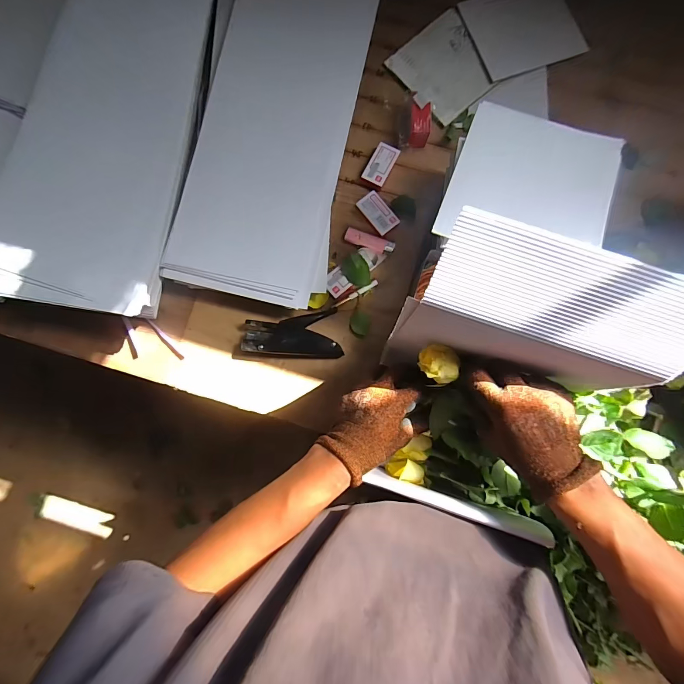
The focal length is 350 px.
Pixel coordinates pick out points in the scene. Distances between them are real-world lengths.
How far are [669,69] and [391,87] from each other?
17.74 inches

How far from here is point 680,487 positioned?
1.522 feet

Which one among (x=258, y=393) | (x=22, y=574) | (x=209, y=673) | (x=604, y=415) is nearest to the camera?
(x=209, y=673)

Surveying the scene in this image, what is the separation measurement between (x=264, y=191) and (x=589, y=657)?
30.54 inches

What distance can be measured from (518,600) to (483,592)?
1.07 inches

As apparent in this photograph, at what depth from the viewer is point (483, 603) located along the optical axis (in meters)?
0.28

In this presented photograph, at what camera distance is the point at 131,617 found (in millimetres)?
240

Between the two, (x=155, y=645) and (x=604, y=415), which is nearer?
(x=155, y=645)

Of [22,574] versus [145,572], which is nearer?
[145,572]

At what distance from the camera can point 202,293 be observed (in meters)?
0.56

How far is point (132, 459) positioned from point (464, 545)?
144.5cm

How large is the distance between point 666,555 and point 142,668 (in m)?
0.39

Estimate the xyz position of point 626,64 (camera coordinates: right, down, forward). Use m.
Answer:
(0.492, -0.480, 0.601)

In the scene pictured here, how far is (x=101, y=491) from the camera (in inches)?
55.95

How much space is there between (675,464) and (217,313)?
725mm

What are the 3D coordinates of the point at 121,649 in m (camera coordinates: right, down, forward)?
(-0.136, 0.190, 0.215)

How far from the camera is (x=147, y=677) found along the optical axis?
207mm

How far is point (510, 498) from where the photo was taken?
0.42 m

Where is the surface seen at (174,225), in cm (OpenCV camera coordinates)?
(-26.1, -18.2, 54.3)

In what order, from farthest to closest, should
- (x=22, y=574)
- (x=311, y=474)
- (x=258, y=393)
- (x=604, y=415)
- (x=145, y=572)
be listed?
(x=22, y=574), (x=258, y=393), (x=604, y=415), (x=311, y=474), (x=145, y=572)

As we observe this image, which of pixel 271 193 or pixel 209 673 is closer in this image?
pixel 209 673

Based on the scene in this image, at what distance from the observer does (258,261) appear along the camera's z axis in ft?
1.81

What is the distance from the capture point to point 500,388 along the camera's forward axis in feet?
1.07
